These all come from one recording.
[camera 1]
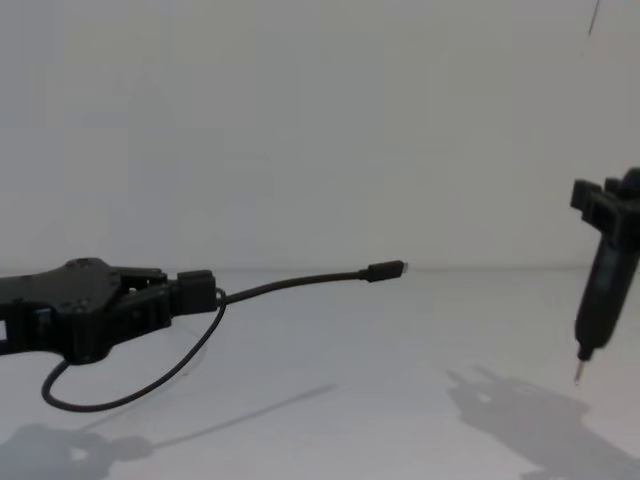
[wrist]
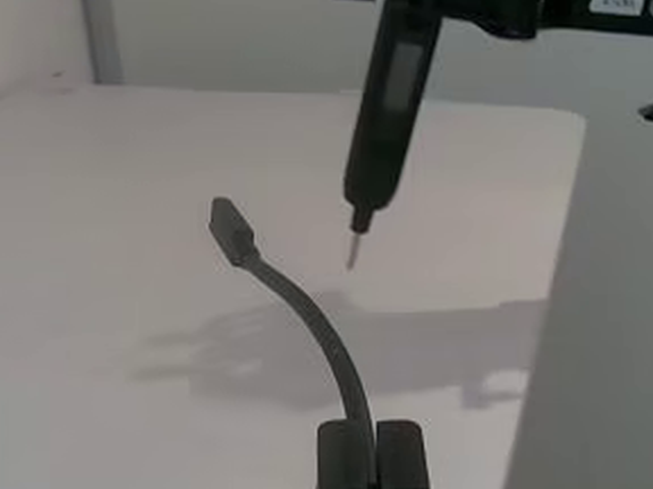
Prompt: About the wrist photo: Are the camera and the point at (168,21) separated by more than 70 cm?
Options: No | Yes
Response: Yes

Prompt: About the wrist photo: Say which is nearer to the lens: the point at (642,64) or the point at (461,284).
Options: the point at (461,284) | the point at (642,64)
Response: the point at (461,284)

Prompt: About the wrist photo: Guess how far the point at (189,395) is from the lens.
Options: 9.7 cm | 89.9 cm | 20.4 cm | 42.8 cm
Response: 42.8 cm

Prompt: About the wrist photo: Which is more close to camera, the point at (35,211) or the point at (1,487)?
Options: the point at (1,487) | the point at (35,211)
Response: the point at (1,487)

